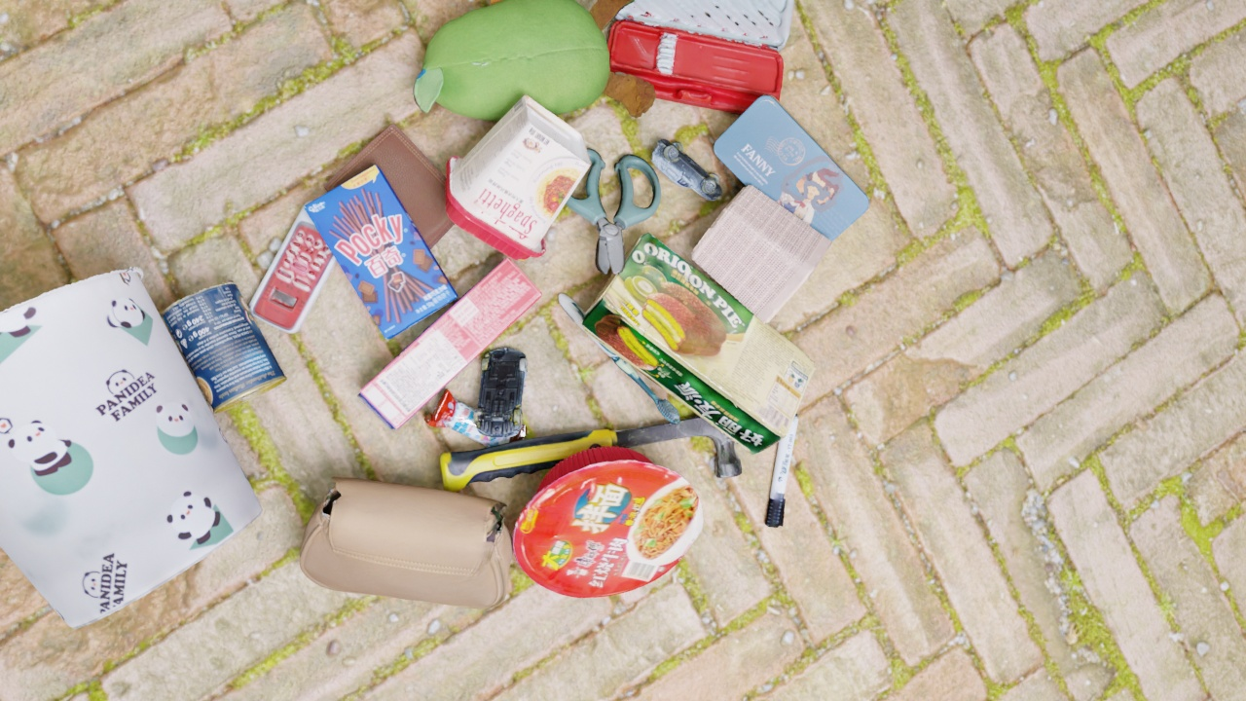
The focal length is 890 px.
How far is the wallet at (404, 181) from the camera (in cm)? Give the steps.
Endpoints: (357, 153), (440, 239)
Real size ≈ 12.5 cm
Apparent size = √((440 - 357)² + (239 - 153)²) = 120 px
Distance = focal length × real size / apparent size = 890 × 12.5 / 120 = 92.7 cm
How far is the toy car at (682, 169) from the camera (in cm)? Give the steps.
Endpoints: (656, 144), (719, 198)
Real size ≈ 9.1 cm
Apparent size = √((719 - 656)² + (198 - 144)²) = 83 px
Distance = focal length × real size / apparent size = 890 × 9.1 / 83 = 97.6 cm
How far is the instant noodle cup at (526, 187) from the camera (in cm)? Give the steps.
Endpoints: (553, 112), (477, 237)
Real size ≈ 14.5 cm
Apparent size = √((553 - 477)² + (237 - 112)²) = 146 px
Distance = focal length × real size / apparent size = 890 × 14.5 / 146 = 88.4 cm
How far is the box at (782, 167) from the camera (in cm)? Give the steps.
Endpoints: (737, 118), (847, 228)
Real size ≈ 17.0 cm
Apparent size = √((847 - 737)² + (228 - 118)²) = 156 px
Distance = focal length × real size / apparent size = 890 × 17.0 / 156 = 97.0 cm
